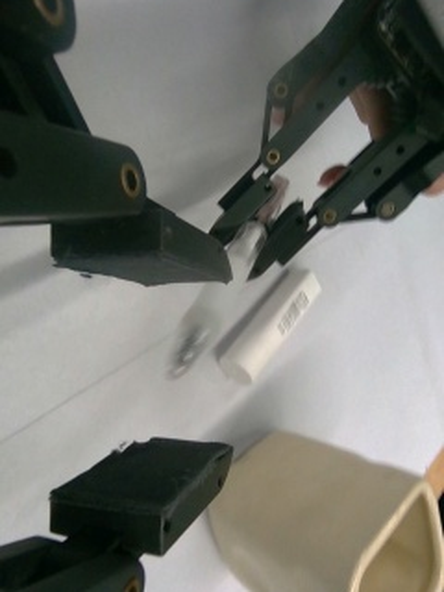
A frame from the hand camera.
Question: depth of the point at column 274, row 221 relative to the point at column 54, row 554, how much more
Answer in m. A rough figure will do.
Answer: About 0.11 m

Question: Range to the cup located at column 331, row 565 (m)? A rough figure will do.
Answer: About 0.16 m

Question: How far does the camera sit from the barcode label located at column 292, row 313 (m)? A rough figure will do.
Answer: About 0.26 m

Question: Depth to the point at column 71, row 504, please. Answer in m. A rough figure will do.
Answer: About 0.07 m

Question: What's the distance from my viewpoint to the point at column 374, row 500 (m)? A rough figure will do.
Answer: About 0.18 m

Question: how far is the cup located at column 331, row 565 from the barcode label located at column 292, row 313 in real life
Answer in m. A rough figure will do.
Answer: About 0.14 m

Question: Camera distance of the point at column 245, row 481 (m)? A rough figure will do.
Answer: About 0.23 m

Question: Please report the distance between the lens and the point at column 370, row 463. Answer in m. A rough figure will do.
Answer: About 0.21 m

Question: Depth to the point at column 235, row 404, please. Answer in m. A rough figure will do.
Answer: About 0.26 m

